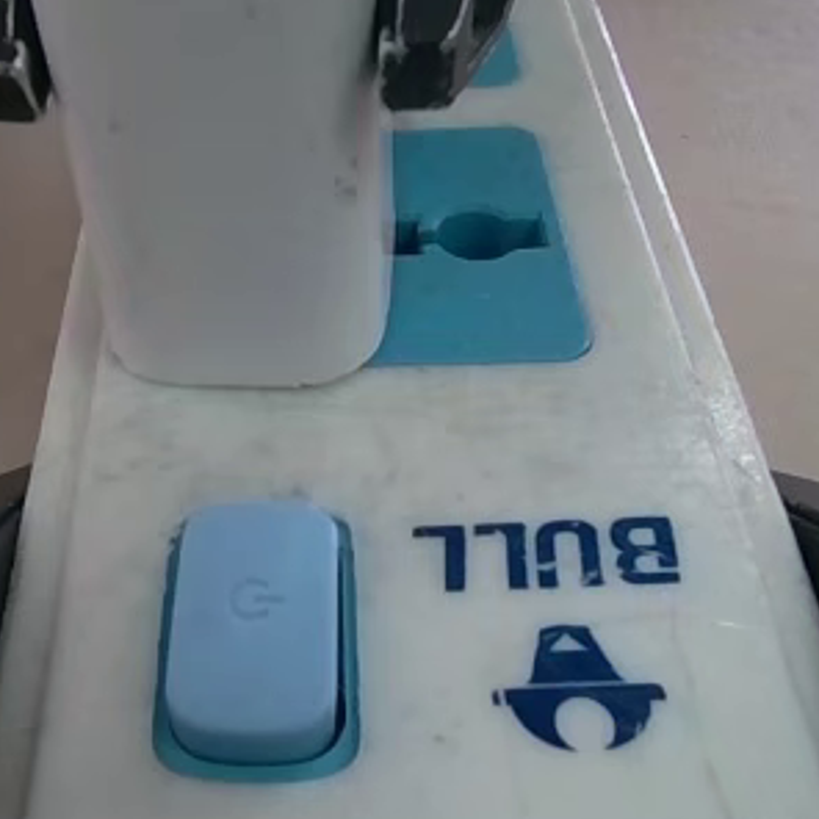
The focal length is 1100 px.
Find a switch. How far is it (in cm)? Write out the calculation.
Location: (253, 646)
Edges: (251, 502), (251, 765)
Size in the image = 765 - 502 = 263 px
Physical size ≈ 1.8 cm
Depth = focal length * physical size / size in the image = 1100 * 1.8 / 263 = 7.5 cm
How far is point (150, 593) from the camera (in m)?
0.08
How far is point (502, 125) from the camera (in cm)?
11.1
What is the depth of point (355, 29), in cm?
6.7
